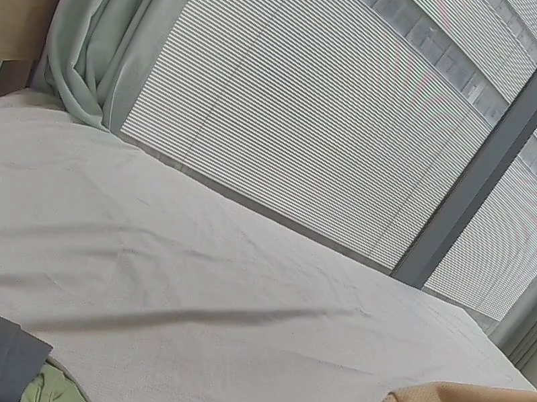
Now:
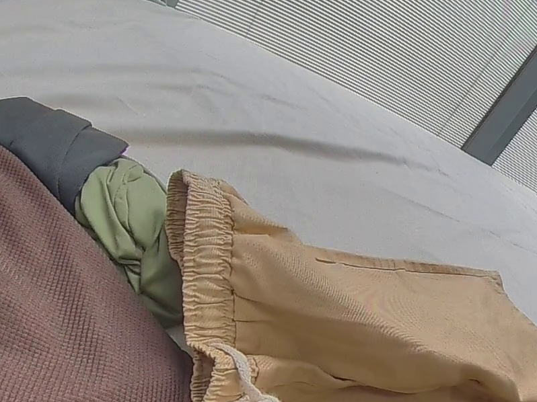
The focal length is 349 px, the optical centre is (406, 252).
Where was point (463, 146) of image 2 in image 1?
[394, 270]
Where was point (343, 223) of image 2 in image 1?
out of view
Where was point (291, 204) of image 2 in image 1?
[203, 389]
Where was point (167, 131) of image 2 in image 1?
[90, 314]
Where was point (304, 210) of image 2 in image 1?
[214, 394]
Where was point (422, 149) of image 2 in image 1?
[347, 288]
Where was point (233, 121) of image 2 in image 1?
[154, 293]
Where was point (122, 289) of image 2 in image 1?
out of view
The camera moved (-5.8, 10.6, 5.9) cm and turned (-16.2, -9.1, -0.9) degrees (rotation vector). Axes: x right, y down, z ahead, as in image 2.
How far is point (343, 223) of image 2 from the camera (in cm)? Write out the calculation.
Match in image 1: out of view, so can't triangulate
Depth by eye ≈ 42.5 cm
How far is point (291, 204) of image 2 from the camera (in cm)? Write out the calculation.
Match in image 1: (203, 389)
Lens distortion: too large to triangulate
Depth by eye ≈ 39.1 cm
